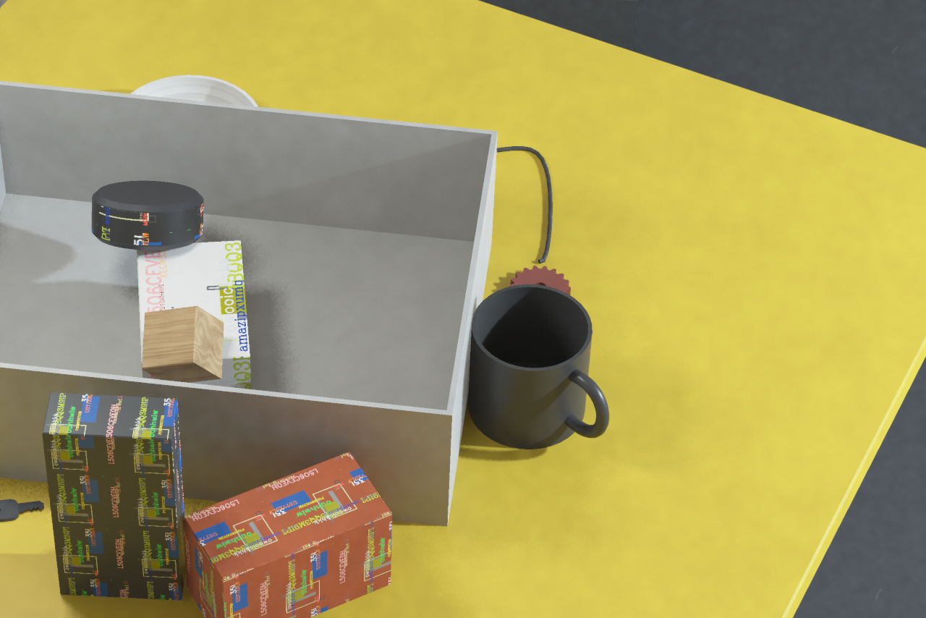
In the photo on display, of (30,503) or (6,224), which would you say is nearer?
(30,503)

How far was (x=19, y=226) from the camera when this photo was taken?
2234mm

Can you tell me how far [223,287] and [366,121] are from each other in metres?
0.176

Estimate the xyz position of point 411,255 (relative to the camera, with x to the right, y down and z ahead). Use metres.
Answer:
(-0.041, -0.042, 2.224)

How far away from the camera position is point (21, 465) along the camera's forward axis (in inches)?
80.29

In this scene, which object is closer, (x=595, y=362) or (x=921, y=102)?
(x=595, y=362)

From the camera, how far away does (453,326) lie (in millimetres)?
2171

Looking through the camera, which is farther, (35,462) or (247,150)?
(247,150)

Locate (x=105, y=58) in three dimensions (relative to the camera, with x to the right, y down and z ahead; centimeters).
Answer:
(-30.6, -21.4, 238.5)

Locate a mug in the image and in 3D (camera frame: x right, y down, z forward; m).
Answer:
(532, 393), at (0.051, 0.062, 2.044)

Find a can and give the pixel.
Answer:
(147, 215)

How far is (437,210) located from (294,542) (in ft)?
1.305

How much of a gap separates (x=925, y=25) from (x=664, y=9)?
333 millimetres

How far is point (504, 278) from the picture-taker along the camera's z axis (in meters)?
2.214

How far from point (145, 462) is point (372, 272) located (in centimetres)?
39.0

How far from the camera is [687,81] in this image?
238.9 centimetres

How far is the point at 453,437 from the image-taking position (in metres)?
1.987

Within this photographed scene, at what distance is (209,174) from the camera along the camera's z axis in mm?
2219

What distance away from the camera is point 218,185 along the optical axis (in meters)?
2.226
